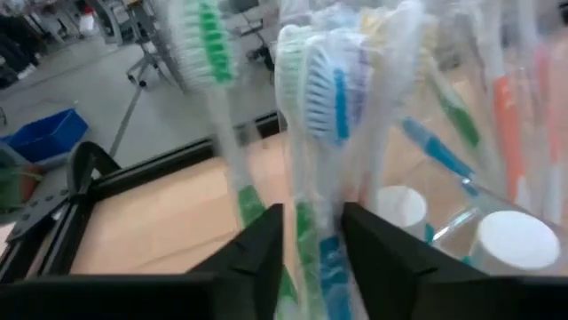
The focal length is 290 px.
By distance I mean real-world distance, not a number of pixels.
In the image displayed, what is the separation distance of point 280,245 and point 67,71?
4630mm

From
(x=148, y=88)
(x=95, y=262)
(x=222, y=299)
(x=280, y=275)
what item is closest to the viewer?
(x=222, y=299)

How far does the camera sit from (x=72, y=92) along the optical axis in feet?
10.078

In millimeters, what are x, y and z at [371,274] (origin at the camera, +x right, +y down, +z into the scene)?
(24, 31, 80)

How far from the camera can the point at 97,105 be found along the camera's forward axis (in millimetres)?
2676

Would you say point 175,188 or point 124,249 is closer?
point 124,249

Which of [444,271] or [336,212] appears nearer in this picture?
[444,271]

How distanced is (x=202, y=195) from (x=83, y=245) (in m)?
0.128

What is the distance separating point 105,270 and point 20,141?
9.390 feet

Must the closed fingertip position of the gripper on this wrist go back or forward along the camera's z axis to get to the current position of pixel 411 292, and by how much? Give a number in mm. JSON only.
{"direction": "back", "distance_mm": 50}

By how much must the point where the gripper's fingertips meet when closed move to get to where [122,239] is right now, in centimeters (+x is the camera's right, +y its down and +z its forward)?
(-16.6, 5.3, 16.0)

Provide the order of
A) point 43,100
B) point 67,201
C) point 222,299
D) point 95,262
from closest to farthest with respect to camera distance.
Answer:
point 222,299, point 95,262, point 67,201, point 43,100

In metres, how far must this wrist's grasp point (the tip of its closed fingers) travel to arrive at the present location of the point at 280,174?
0.159

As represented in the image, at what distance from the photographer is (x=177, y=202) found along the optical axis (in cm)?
28.1

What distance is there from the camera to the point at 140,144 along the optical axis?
197.7cm

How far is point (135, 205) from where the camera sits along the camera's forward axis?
0.296 metres

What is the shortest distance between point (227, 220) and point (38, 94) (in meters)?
4.271

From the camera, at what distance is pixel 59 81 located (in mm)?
3436

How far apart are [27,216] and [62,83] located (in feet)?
13.159

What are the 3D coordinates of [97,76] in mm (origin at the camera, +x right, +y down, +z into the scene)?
(-2125, -974, 3199)

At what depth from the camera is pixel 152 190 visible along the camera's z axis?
12.01 inches

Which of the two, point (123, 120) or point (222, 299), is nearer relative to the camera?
point (222, 299)

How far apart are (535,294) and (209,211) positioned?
0.249 m

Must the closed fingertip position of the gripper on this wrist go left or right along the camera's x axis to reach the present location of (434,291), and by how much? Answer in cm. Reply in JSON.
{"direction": "right", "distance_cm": 1.7}

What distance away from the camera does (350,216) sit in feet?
0.315

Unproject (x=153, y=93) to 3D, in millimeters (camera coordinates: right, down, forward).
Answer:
(-1155, -598, 2480)

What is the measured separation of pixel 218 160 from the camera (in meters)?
0.305
